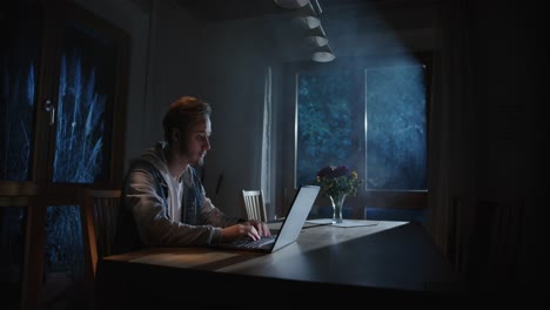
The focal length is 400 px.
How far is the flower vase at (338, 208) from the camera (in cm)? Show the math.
Opposite edges: (338, 194), (341, 223)
Actual size ≈ 15.8 cm
Apparent size = √((341 - 338)² + (223 - 194)²) = 29 px
Distance = focal length · actual size / apparent size = 400 · 15.8 / 29 = 217.9 cm
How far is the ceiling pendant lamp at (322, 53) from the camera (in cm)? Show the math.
Opposite edges: (311, 56), (335, 56)
Actual size ≈ 14.1 cm
Apparent size = 335 - 311 = 24 px
Distance = focal length · actual size / apparent size = 400 · 14.1 / 24 = 235.0 cm
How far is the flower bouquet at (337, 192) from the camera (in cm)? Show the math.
Opposite edges: (339, 165), (339, 223)
Actual size ≈ 30.9 cm
Apparent size = 223 - 165 = 58 px
Distance = focal length · actual size / apparent size = 400 · 30.9 / 58 = 213.1 cm
